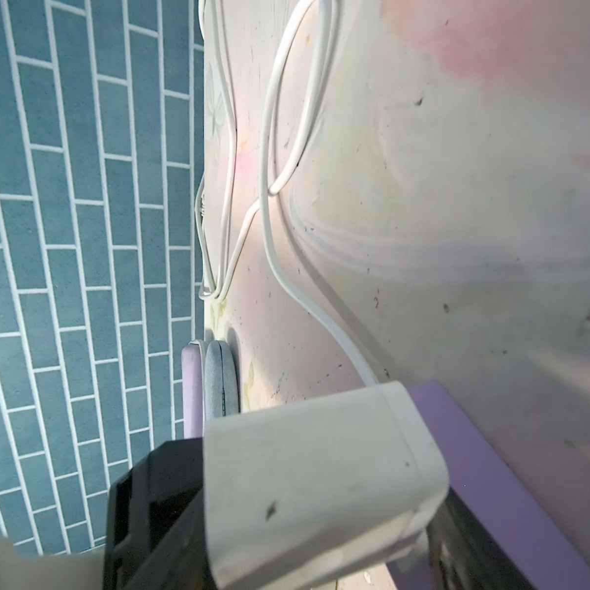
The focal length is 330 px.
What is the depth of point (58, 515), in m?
0.641
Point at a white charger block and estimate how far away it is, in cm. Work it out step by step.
Position in the image: (327, 480)
Edge pixels: (205, 515), (445, 464)
Size in the image = √((445 − 205)² + (515 − 464)²) = 245 px
True size ≈ 5.0 cm
Depth = focal length × true size ÷ size in the image = 330 × 5.0 ÷ 245 = 6.7 cm
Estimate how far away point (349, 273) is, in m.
0.184
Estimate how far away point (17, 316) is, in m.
0.497
